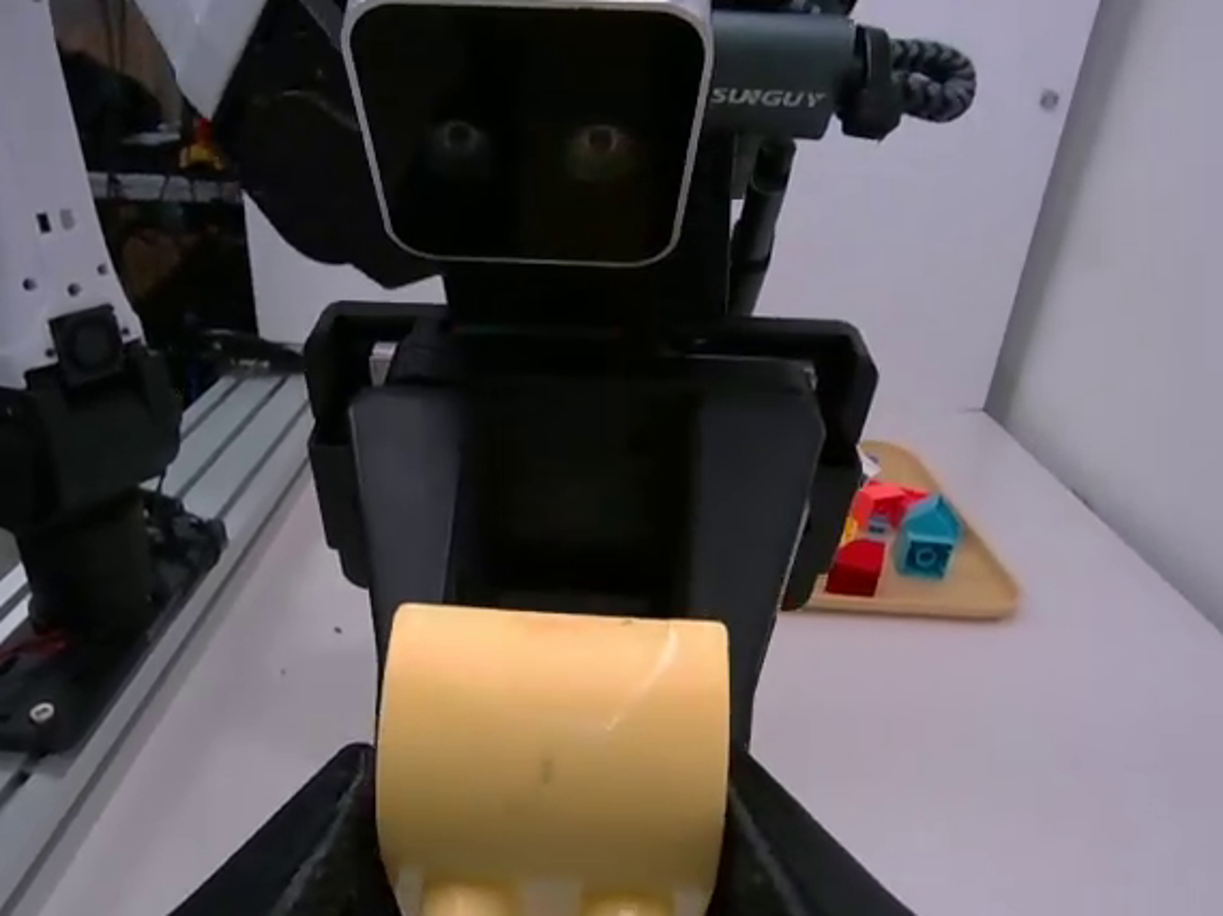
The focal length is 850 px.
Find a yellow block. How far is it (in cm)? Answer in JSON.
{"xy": [556, 734], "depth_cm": 7.5}
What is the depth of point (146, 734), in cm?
44.5
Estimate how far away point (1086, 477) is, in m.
0.752
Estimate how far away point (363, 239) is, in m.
0.222
